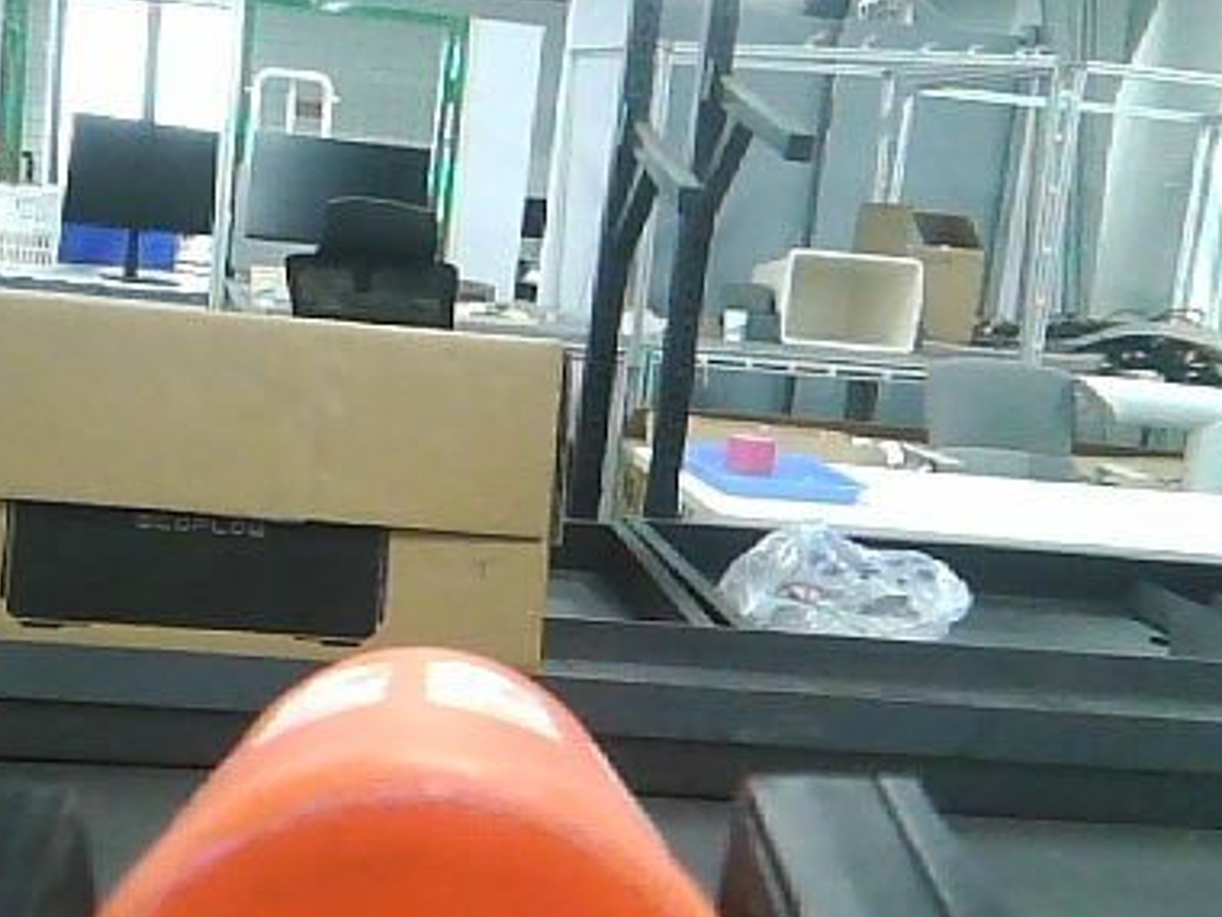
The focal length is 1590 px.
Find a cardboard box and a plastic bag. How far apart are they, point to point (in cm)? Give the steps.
Cardboard box: at (85, 471), depth ≈ 97.0 cm
Plastic bag: at (808, 583), depth ≈ 169.0 cm
Gap across the image ≈ 64.7 cm
Depth gap = 169.0 - 97.0 = 72.0 cm
Total distance = √(gap across the image² + depth gap²) = √(64.7² + 72.0²) = 96.8 cm
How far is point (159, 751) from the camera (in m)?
0.98
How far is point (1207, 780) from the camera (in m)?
1.06
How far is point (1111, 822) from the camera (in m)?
1.06
